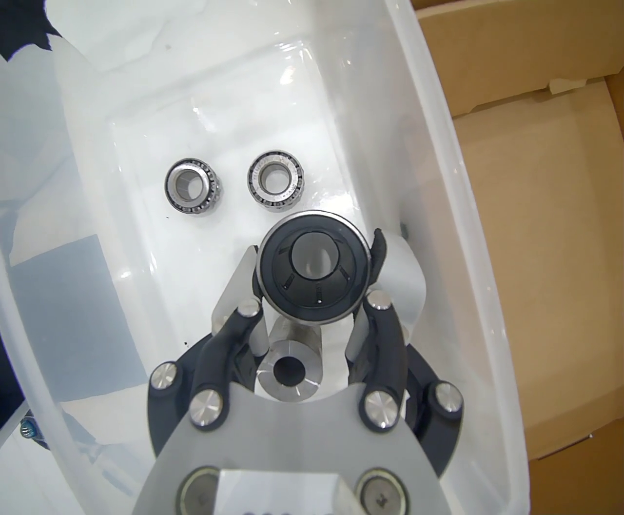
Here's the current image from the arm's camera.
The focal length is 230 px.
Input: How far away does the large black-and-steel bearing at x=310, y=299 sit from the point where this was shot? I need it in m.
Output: 0.107
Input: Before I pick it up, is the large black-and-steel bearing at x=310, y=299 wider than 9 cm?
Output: no
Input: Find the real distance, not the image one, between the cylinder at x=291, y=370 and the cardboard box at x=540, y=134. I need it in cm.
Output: 23.2
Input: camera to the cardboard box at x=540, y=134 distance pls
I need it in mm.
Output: 152
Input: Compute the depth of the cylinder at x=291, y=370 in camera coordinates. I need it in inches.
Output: 5.1
